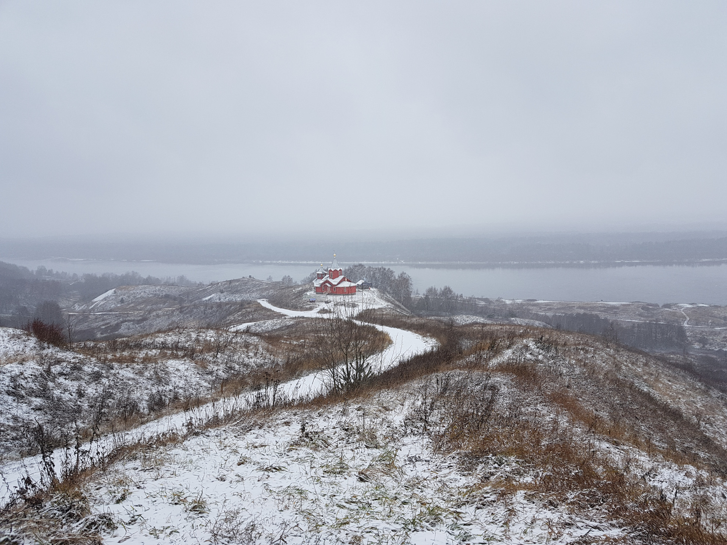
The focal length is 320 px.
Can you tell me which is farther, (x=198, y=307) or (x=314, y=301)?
(x=198, y=307)

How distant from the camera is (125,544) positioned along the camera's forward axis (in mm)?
3615

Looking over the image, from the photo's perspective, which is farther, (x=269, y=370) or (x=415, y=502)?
(x=269, y=370)

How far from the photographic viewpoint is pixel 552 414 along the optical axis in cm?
920

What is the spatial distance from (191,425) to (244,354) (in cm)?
1106

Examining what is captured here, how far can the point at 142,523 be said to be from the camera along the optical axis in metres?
3.99

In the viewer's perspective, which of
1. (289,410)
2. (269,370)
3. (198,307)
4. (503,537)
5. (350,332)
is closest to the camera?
(503,537)

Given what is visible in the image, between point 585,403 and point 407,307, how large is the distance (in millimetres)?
65165

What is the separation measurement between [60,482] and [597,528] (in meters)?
7.67

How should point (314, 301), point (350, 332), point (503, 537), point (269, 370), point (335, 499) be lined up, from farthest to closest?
point (314, 301) > point (269, 370) > point (350, 332) > point (335, 499) > point (503, 537)

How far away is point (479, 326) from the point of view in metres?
34.9

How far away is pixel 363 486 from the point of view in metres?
5.11

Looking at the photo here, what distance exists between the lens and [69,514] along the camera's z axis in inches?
156

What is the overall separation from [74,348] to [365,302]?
34942 mm

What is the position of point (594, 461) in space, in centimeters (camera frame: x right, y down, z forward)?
(447, 367, 622)

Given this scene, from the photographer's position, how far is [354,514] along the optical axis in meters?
4.40

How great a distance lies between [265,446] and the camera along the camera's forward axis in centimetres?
629

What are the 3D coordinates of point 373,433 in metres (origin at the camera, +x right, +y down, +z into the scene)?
(0.23, 3.55, 7.07)

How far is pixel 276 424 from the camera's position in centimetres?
745

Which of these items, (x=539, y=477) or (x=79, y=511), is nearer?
(x=79, y=511)

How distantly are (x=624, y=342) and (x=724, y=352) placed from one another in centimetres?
1388

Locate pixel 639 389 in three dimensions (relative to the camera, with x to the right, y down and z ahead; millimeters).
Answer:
(14352, 6089, 16672)

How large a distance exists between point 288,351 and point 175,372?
24.3 feet
